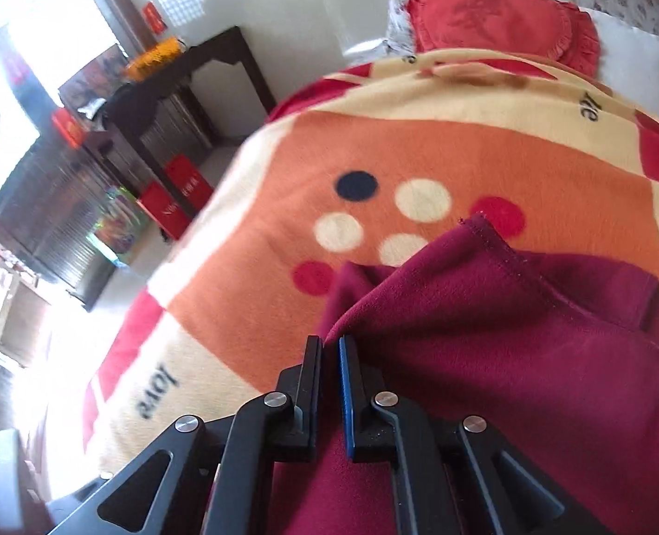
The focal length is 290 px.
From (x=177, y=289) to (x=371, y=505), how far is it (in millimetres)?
233

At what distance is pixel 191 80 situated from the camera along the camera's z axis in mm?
1550

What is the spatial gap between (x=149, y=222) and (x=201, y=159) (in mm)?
691

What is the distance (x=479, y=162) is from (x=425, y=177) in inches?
1.60

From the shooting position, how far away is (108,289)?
4.883 ft

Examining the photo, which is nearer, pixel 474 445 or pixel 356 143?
pixel 474 445

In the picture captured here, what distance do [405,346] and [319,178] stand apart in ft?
0.522

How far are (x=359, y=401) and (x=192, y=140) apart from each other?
2.390 meters

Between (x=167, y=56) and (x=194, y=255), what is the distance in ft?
4.435

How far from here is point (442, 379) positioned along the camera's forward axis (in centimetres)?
11.4

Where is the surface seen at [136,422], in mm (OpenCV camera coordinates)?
(-162, 129, 173)

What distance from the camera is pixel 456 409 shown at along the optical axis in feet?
0.357

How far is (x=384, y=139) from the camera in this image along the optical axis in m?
0.216

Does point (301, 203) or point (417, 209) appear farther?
point (301, 203)

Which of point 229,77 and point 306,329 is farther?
point 229,77

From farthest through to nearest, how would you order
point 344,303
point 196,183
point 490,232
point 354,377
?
point 196,183, point 344,303, point 490,232, point 354,377

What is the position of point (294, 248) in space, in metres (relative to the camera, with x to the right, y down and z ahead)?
(-0.026, -0.014, 0.211)

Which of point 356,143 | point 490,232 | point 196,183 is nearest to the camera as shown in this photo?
point 490,232

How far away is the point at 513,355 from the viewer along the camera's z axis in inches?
4.19

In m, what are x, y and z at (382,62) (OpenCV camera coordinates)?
(0.068, -0.269, 0.300)

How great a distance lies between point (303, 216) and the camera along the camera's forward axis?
0.725ft

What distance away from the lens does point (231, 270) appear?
0.220m

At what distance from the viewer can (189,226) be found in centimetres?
136.3
